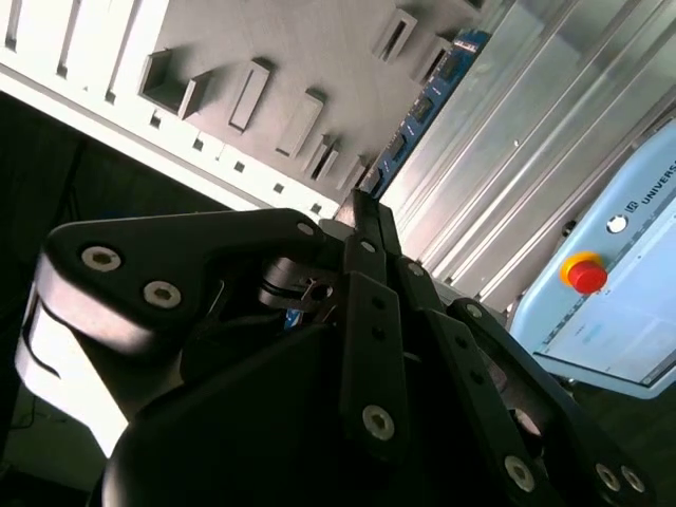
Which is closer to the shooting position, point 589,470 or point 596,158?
point 589,470

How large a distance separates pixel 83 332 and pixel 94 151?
131.0cm

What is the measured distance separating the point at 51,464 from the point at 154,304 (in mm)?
2253

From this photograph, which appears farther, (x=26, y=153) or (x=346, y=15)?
(x=26, y=153)

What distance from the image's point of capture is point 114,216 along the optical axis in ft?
4.21

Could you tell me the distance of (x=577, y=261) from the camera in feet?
1.21

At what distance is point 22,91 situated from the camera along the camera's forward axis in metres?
0.34

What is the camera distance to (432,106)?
0.16m

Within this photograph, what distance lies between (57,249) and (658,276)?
1.566 feet

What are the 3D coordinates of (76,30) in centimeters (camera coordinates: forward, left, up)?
(32.3, 20.3, 17.2)

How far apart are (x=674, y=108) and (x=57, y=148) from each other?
1.36 metres

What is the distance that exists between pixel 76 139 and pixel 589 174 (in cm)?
125.3

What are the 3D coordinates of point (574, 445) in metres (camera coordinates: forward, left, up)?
(0.089, -0.051, -0.042)

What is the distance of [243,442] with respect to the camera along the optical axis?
0.06m

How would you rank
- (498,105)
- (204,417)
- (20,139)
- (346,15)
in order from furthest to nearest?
(20,139), (498,105), (346,15), (204,417)

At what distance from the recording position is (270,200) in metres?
0.39

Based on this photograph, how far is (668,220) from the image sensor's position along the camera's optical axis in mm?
357

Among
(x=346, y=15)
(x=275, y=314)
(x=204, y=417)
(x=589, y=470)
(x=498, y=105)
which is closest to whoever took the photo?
(x=204, y=417)

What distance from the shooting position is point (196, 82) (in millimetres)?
302

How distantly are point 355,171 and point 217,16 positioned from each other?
15.7 cm

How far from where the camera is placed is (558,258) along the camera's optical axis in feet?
1.22

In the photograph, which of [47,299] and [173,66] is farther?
[173,66]

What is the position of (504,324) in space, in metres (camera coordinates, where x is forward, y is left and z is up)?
(0.457, -0.183, -0.082)
